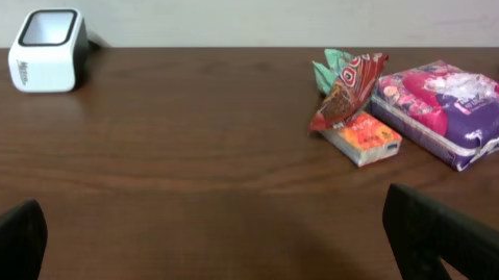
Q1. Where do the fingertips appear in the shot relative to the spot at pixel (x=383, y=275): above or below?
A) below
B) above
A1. B) above

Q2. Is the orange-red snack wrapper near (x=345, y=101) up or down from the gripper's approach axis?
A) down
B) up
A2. A) down

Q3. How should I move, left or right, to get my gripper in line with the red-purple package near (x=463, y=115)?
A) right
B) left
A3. A) right

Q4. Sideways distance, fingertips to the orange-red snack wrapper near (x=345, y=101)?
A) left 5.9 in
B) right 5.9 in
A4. B) right 5.9 in

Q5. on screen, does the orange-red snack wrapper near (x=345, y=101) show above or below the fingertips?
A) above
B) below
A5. A) above

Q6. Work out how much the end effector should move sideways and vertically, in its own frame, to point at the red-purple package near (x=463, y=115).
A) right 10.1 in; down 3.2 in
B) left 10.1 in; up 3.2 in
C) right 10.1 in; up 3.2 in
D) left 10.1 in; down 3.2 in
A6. A) right 10.1 in; down 3.2 in

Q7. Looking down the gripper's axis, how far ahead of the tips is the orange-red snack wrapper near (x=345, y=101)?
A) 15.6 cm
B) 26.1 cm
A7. B) 26.1 cm

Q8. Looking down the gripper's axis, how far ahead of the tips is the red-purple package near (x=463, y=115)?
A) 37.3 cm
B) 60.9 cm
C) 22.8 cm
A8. C) 22.8 cm

